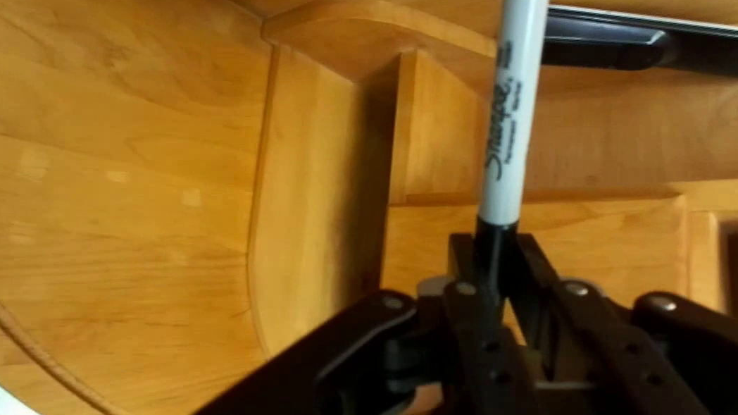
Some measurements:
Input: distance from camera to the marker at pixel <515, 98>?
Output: Somewhere near 13.7 centimetres.
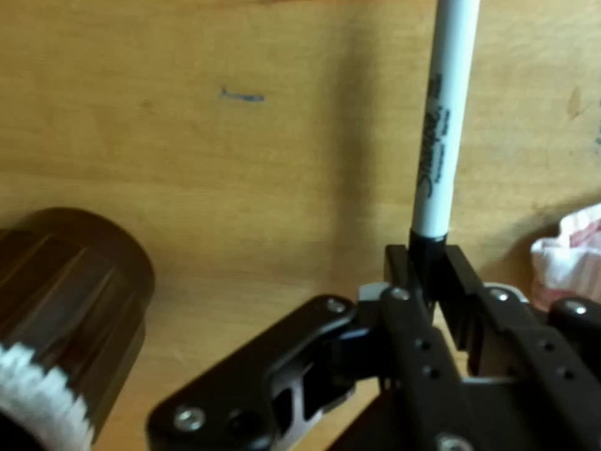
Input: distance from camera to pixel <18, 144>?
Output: Somewhere near 17.1 centimetres.
